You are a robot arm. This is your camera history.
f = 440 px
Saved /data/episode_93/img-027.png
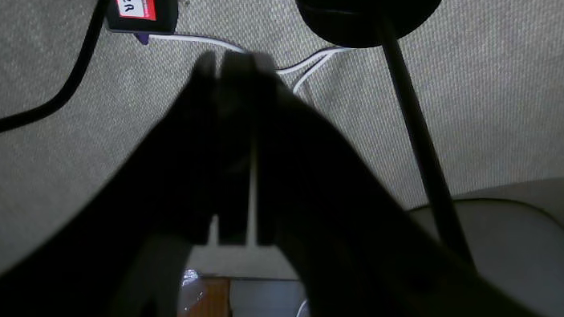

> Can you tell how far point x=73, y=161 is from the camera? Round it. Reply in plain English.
The depth at point x=73, y=161 is 0.94 m.
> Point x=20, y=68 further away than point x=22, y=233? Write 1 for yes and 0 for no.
0
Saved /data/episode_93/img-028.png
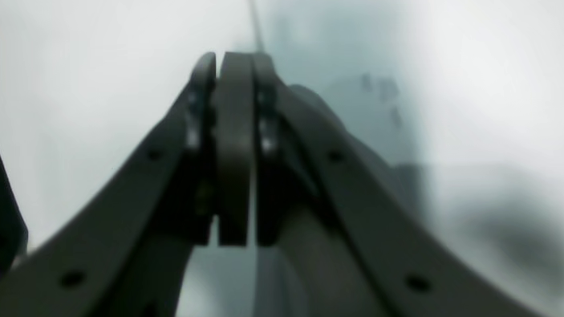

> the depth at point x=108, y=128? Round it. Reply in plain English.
Point x=108, y=128 appears at a camera distance of 0.17 m.
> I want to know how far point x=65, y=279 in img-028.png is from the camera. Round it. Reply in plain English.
The depth of point x=65, y=279 in img-028.png is 0.06 m.
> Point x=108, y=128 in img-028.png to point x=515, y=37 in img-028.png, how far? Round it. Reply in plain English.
The segment joining point x=108, y=128 in img-028.png and point x=515, y=37 in img-028.png has a length of 0.14 m.
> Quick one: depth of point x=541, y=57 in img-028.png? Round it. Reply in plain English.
The z-distance from the camera to point x=541, y=57 in img-028.png is 0.13 m.
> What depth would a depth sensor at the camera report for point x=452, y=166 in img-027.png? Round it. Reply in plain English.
The camera sees point x=452, y=166 in img-027.png at a depth of 1.03 m.
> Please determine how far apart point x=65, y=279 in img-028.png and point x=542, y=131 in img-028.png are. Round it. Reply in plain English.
The distance of point x=65, y=279 in img-028.png from point x=542, y=131 in img-028.png is about 0.13 m.
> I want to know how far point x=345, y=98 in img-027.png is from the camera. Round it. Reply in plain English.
Point x=345, y=98 in img-027.png lies at roughly 0.83 m from the camera.
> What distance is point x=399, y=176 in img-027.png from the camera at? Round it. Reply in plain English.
Along the camera's viewing axis, point x=399, y=176 in img-027.png is 1.04 m out.
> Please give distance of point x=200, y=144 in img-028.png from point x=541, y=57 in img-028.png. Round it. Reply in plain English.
The straight-line distance between point x=200, y=144 in img-028.png and point x=541, y=57 in img-028.png is 0.10 m.
